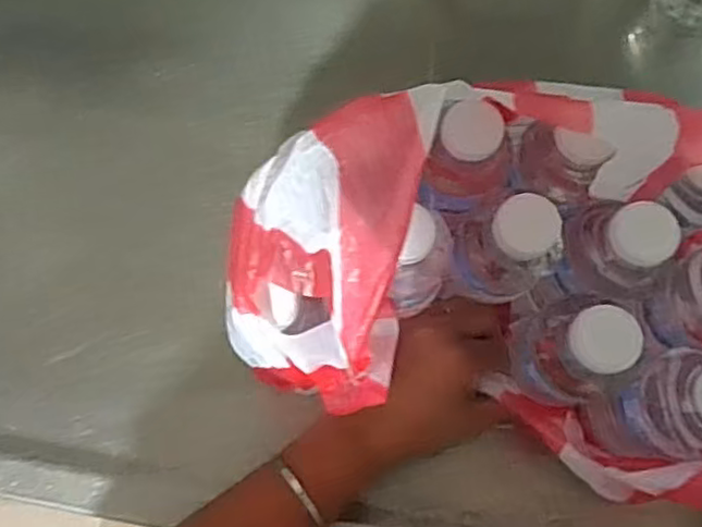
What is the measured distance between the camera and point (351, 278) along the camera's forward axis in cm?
30.0

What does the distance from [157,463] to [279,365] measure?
0.183 meters

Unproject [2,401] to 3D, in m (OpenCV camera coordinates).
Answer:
(-0.241, 0.093, 0.505)

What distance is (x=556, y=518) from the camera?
0.484 metres

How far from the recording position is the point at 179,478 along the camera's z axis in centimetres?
49.4

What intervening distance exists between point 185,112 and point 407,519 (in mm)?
355

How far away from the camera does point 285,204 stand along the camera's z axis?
11.92 inches

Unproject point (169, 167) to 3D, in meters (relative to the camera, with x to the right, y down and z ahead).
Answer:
(-0.147, -0.080, 0.574)

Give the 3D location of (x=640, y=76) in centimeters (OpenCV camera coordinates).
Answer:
(25.0, -16.3, 61.1)

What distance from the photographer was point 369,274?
0.998ft

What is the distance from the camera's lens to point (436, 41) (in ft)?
2.347

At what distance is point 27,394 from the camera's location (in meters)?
0.508

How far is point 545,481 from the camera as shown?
491 millimetres

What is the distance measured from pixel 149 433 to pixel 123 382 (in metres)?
0.041

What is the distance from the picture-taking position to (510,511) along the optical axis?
0.489 meters

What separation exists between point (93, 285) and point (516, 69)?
461mm
